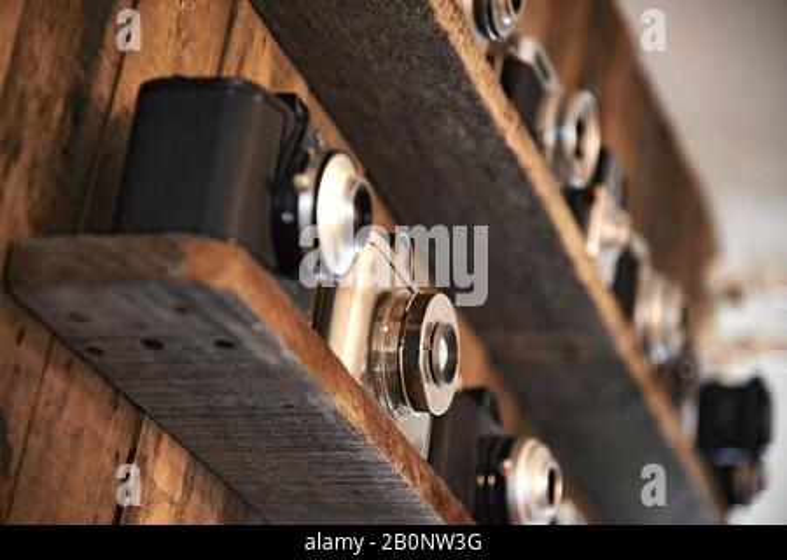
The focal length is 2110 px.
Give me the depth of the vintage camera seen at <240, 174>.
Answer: 862 millimeters.
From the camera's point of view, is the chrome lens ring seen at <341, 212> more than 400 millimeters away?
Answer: Yes.
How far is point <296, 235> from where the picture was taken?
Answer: 885 millimeters.
